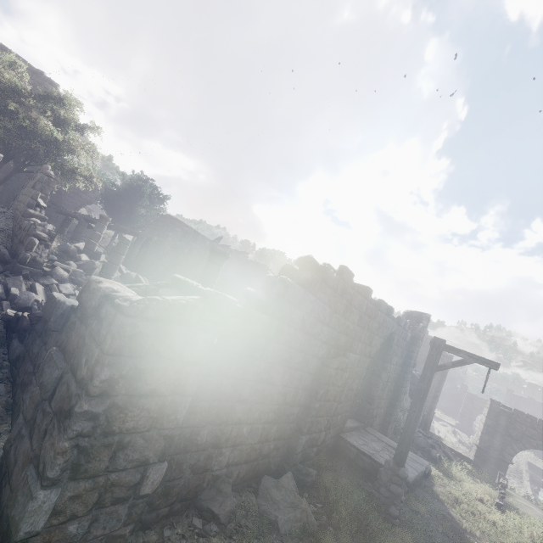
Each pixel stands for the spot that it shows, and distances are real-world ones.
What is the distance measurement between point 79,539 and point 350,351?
693cm

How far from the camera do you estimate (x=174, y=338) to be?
331 centimetres

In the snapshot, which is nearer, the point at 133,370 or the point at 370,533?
the point at 133,370

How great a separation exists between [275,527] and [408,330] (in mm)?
10320

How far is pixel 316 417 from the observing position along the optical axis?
703 cm

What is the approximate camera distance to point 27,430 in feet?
10.4

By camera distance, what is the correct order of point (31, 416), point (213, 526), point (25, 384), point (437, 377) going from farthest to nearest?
point (437, 377) > point (25, 384) > point (213, 526) > point (31, 416)

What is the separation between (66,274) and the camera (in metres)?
10.6

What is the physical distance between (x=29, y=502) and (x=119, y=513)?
110 cm

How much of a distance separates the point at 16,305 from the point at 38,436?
6411 millimetres

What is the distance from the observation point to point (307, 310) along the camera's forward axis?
6.00 metres

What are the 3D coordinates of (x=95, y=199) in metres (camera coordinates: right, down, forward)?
(-16.25, -6.62, 25.06)

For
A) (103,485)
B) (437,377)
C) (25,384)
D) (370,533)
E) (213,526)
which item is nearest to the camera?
(103,485)

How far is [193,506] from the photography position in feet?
15.4

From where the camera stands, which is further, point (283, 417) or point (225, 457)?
point (283, 417)

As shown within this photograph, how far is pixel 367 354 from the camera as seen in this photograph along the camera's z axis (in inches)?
377

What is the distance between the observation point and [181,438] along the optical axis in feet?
13.6

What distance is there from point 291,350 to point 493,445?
25.0 m

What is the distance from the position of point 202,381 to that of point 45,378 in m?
1.95

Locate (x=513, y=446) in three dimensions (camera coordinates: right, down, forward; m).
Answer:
(18.04, 13.05, 20.22)

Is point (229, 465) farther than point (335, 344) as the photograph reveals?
No

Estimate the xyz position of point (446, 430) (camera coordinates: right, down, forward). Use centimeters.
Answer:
(2767, 2512, 4288)

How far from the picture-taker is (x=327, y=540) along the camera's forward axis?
5078 millimetres
